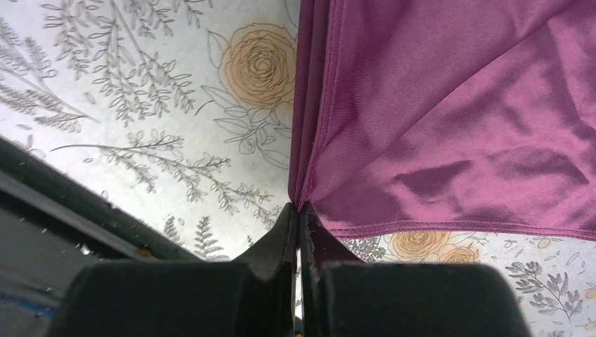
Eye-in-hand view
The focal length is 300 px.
dist the surface at (292,223) to the surface at (273,140) (centimeters): 6.3
the surface at (364,42) depth estimate (centimeters): 14.3
the surface at (292,223) z-depth (centimeters): 11.2
camera range to the surface at (561,262) (centimeters): 23.0
